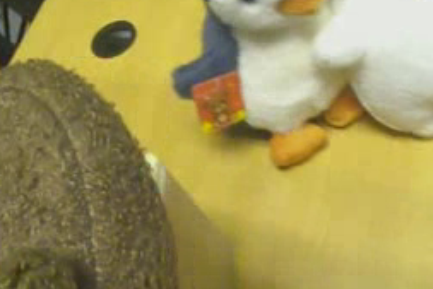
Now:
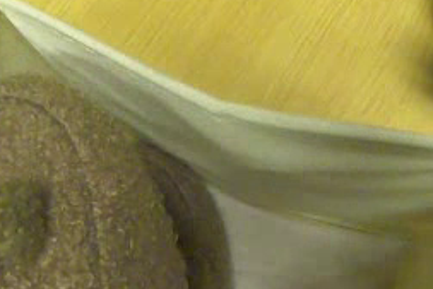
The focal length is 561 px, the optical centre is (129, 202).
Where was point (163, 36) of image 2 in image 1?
hidden
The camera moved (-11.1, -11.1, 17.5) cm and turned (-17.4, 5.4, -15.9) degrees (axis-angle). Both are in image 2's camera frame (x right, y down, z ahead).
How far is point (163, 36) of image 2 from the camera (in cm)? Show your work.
In image 1: hidden, so can't triangulate
Depth ≈ 37.0 cm
